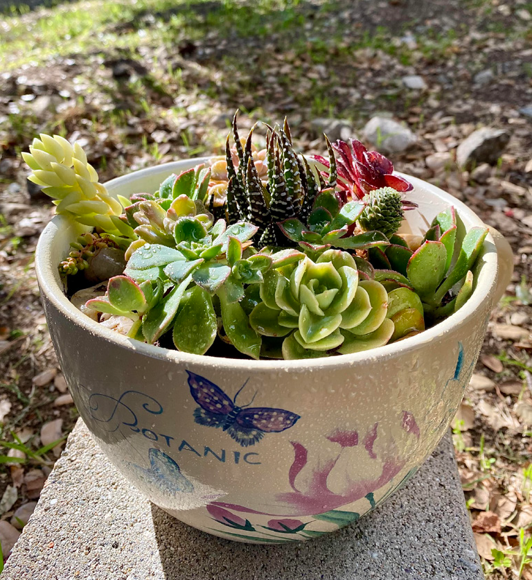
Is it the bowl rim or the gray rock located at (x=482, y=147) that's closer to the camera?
the bowl rim
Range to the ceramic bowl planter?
around 12.2 inches
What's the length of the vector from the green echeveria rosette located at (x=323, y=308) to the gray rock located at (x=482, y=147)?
around 21.7 inches
